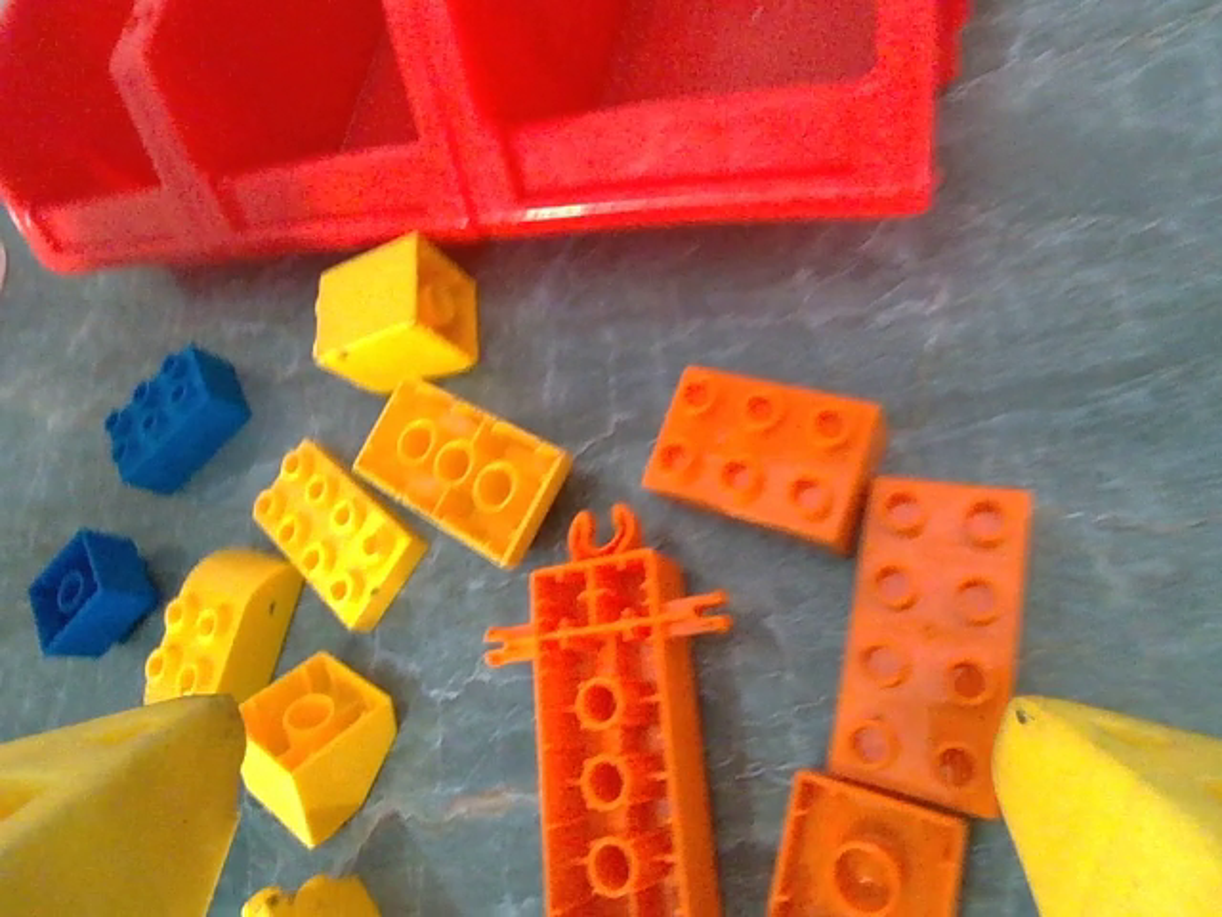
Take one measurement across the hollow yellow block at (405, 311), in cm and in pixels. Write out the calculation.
Real size: about 5.0 cm
Edge pixels: (318, 336), (474, 292)
Size in pixels = sqrt((474 - 318)^2 + (336 - 292)^2) = 162 px
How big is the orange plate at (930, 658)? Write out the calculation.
Real size: about 6.3 cm
Edge pixels: (912, 796), (951, 483)
Size in pixels = sqrt((951 - 912)^2 + (796 - 483)^2) = 315 px
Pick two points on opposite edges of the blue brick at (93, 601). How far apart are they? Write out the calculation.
Real size: about 3.8 cm
Edge pixels: (50, 562), (127, 633)
Size in pixels = sqrt((127 - 50)^2 + (633 - 562)^2) = 105 px
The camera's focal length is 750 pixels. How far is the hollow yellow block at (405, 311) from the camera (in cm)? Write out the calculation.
Depth = focal length * real size / size in pixels = 750 * 5.0 / 162 = 23.1 cm
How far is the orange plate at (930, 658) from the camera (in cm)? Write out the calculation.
Depth = focal length * real size / size in pixels = 750 * 6.3 / 315 = 15.0 cm
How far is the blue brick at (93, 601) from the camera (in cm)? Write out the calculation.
Depth = focal length * real size / size in pixels = 750 * 3.8 / 105 = 27.1 cm
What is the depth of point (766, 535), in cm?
18.1
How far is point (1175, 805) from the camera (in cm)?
6.5
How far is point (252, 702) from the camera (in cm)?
20.1
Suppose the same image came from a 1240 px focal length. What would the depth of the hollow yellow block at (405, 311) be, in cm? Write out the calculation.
Depth = focal length * real size / size in pixels = 1240 * 5.0 / 162 = 38.3 cm
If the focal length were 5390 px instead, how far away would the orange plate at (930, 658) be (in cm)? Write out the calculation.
Depth = focal length * real size / size in pixels = 5390 * 6.3 / 315 = 107.8 cm
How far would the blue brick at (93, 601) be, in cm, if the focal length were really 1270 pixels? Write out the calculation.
Depth = focal length * real size / size in pixels = 1270 * 3.8 / 105 = 46.0 cm
